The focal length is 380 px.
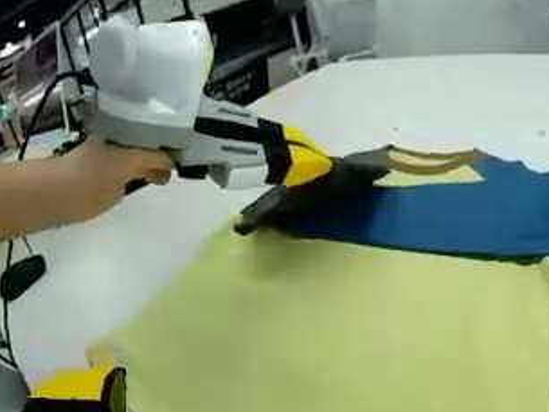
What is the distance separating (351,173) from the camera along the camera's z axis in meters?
0.331

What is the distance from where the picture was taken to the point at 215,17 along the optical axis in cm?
358.8

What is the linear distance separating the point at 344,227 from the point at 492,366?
20.7cm

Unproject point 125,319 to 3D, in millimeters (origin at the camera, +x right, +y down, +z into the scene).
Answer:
(-157, 115, 359)

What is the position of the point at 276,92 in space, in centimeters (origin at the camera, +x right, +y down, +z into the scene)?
(0.0, -31.9, 104.1)

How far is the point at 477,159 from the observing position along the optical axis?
16.08 inches

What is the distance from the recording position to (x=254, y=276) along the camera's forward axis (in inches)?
14.02

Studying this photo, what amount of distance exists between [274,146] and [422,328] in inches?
6.77

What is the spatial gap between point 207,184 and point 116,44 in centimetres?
41.7

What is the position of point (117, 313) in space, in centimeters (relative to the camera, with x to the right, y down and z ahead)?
(-17.0, 11.3, 37.0)

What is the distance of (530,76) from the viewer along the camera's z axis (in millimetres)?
647

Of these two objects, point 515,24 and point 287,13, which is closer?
point 515,24

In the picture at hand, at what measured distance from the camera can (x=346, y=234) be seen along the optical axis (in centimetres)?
36.3

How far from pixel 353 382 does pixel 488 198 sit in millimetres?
234

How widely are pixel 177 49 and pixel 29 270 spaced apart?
480 millimetres

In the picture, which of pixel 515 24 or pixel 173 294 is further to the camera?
pixel 515 24

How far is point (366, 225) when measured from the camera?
0.367 metres

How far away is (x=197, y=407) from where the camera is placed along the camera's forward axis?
0.802 ft

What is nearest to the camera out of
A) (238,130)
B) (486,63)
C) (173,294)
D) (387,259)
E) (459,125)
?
(238,130)

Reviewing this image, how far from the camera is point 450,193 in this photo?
0.366 meters

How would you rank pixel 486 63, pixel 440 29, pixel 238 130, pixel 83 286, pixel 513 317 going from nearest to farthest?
1. pixel 513 317
2. pixel 238 130
3. pixel 83 286
4. pixel 486 63
5. pixel 440 29

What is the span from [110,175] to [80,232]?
434 mm

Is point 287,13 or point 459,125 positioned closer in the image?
point 459,125
